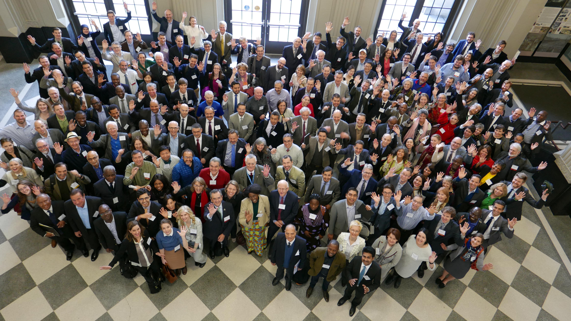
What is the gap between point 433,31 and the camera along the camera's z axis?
11.2 m

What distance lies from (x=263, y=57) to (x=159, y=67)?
260 cm

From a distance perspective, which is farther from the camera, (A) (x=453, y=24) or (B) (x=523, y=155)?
(A) (x=453, y=24)

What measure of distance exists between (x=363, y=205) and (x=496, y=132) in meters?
3.74

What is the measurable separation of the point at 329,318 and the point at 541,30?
1204 centimetres

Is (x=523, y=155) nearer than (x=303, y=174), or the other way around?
(x=303, y=174)

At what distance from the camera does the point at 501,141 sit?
22.2 ft

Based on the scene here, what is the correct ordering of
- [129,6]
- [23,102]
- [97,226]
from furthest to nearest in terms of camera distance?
[129,6]
[23,102]
[97,226]

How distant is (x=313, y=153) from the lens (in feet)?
20.8

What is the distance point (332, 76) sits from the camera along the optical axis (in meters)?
7.95

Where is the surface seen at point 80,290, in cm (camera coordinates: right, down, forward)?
(-316, 200, 496)

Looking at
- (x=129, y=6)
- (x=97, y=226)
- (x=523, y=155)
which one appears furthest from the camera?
(x=129, y=6)

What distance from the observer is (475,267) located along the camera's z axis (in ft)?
17.2

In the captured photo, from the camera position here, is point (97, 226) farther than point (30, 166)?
No

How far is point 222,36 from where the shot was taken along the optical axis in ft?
28.6

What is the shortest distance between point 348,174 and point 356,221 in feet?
4.51

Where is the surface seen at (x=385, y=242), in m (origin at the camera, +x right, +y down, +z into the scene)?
(1.51, 1.23, 4.84)

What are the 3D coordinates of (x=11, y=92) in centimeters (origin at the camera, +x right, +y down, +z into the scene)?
(-529, -132, 621)

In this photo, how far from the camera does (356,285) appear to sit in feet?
15.3

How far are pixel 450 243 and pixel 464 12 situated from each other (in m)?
8.62

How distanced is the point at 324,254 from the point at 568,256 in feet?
17.0

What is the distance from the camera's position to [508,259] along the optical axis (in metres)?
5.98

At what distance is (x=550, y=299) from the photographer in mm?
5449
